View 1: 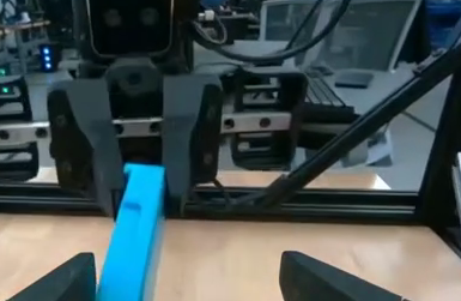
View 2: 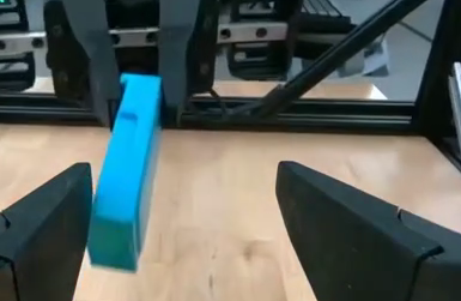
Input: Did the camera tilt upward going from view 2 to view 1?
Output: yes
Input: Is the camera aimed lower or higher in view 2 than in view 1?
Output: lower
